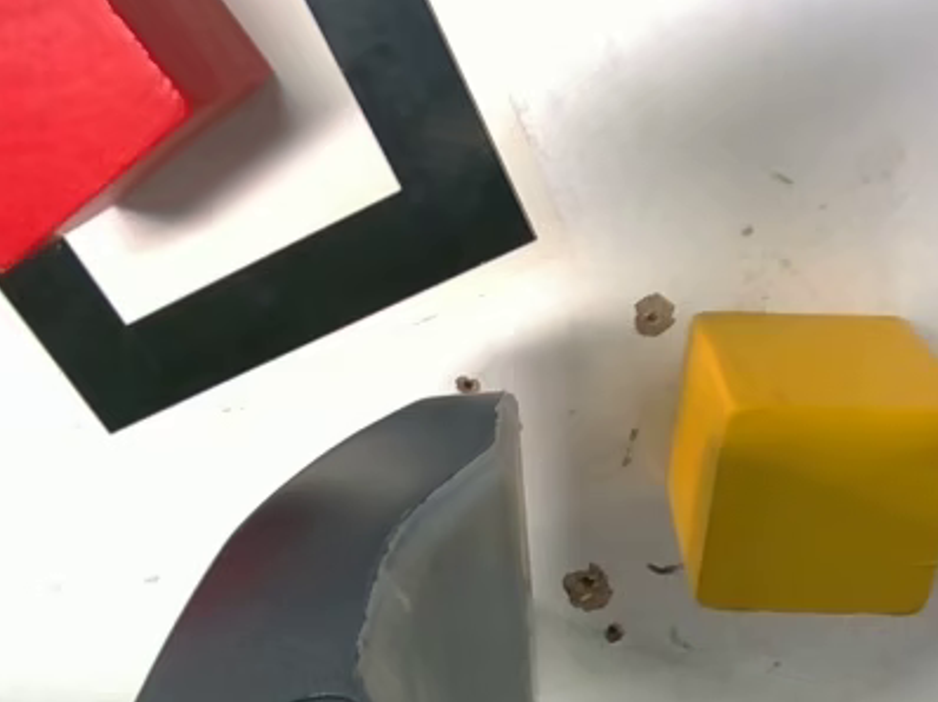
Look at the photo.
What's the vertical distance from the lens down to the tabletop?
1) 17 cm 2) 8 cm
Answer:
1) 17 cm
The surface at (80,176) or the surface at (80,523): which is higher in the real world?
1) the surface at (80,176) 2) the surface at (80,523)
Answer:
1) the surface at (80,176)
